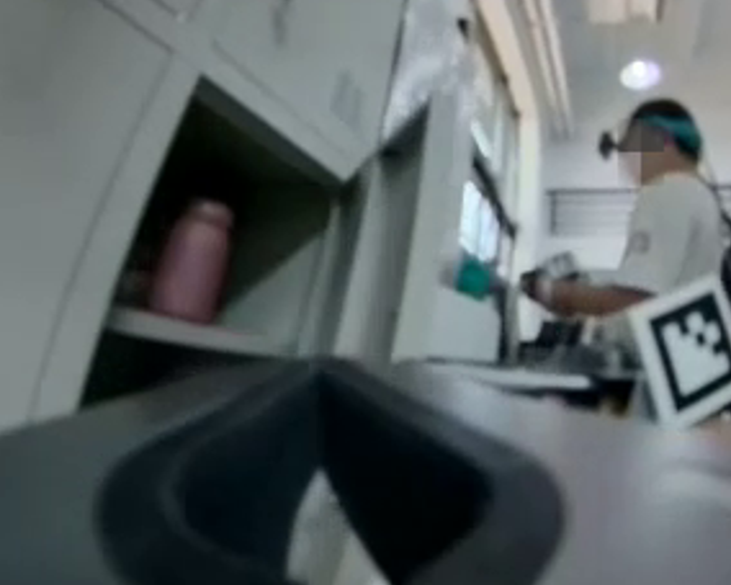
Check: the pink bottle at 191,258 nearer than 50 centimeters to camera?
Yes
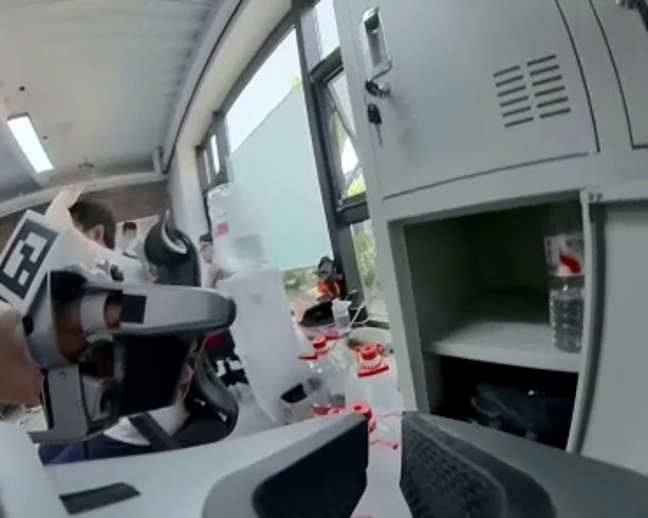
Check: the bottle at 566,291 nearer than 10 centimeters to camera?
No
